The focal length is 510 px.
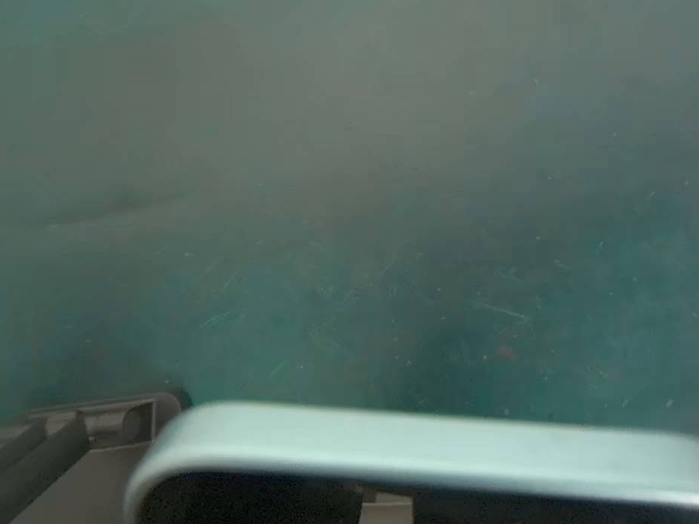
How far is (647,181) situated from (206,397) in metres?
0.208

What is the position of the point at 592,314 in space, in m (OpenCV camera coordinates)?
(0.103, 0.021, 0.204)

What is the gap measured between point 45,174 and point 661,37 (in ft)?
0.980

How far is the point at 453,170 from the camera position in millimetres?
224

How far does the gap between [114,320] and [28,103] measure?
11.3 cm

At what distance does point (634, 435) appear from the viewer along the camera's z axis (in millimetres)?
53

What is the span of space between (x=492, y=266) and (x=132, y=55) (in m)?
0.202

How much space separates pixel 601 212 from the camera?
0.685 ft

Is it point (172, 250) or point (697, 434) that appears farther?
point (172, 250)

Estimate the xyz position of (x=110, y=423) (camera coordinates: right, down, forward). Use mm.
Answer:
(-82, 52, 207)

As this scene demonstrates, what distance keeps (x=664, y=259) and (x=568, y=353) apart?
0.057 metres

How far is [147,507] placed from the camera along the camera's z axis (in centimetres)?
6.3

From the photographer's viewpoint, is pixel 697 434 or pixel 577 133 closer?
pixel 697 434

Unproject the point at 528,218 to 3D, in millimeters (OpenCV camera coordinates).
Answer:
(80, -18, 215)

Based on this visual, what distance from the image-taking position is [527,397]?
20.4 cm

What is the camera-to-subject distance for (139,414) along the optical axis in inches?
8.45

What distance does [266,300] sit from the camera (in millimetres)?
231

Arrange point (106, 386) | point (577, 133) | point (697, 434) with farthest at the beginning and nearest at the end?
point (106, 386), point (577, 133), point (697, 434)

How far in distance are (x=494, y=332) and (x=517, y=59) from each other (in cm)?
12.2

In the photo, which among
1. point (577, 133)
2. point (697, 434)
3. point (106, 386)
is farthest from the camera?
point (106, 386)

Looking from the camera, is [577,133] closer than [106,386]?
Yes

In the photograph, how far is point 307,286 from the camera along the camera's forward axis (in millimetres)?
229

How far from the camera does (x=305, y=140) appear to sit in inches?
9.45
